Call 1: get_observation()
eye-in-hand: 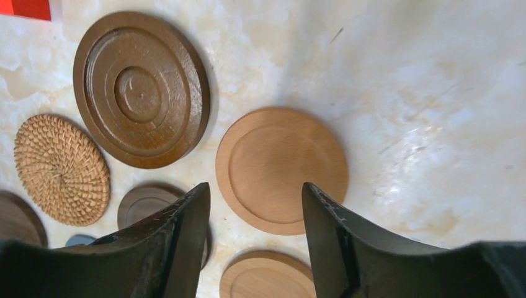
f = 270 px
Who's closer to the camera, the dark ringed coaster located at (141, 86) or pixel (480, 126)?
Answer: Pixel (480, 126) is the nearer one.
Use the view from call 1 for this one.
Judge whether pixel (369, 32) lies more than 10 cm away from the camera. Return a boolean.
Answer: true
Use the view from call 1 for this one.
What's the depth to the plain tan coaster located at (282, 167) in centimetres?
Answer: The depth is 17.8 cm.
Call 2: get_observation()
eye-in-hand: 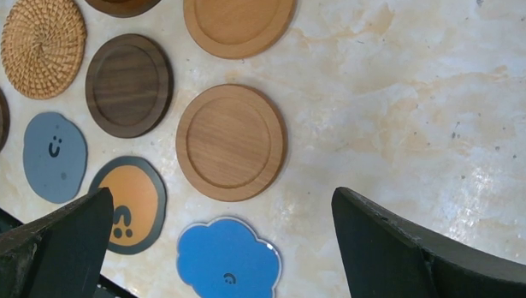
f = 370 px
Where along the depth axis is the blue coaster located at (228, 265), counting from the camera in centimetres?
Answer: I'd say 29.1 cm.
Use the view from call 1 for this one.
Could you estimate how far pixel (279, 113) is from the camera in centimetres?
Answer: Maybe 16.9 cm.
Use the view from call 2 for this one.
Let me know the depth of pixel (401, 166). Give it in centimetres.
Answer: 25.4 cm, roughly.
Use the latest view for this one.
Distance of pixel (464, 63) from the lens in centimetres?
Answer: 24.1 cm.
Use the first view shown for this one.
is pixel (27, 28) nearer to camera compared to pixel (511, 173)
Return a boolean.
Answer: false
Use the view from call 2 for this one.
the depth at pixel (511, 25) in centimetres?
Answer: About 23.3 cm from the camera.
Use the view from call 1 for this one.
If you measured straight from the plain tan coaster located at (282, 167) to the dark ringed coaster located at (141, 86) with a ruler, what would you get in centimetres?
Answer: My estimate is 11.7 cm.
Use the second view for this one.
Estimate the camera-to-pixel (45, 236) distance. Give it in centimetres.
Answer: Close to 8.9 cm.
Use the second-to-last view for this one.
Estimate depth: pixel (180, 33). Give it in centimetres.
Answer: That's 17.5 cm.
